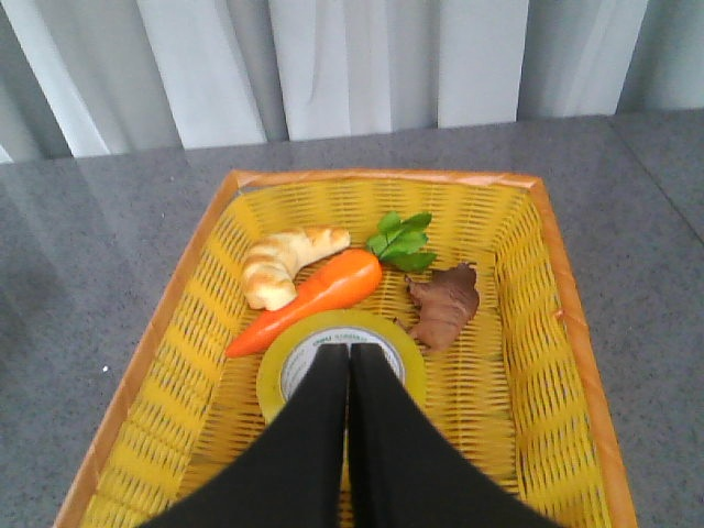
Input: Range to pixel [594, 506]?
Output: Around 28.6 cm.
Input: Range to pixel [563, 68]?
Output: Around 62.7 cm.
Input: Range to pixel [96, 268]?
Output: Around 51.7 cm.
